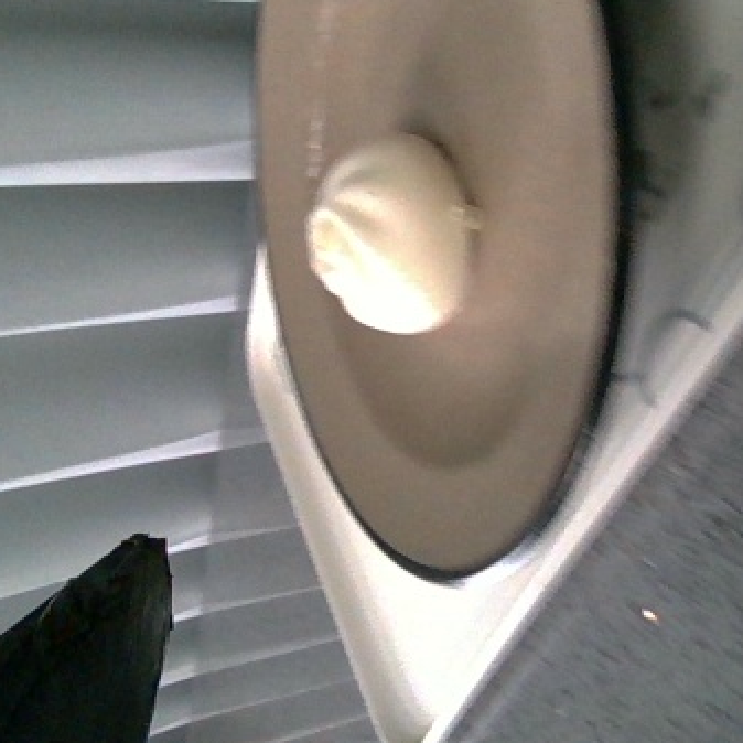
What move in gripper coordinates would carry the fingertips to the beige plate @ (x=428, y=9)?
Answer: Left 0.4 inches, up 1.2 inches, forward 7.6 inches
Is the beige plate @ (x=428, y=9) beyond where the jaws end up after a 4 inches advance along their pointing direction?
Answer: Yes
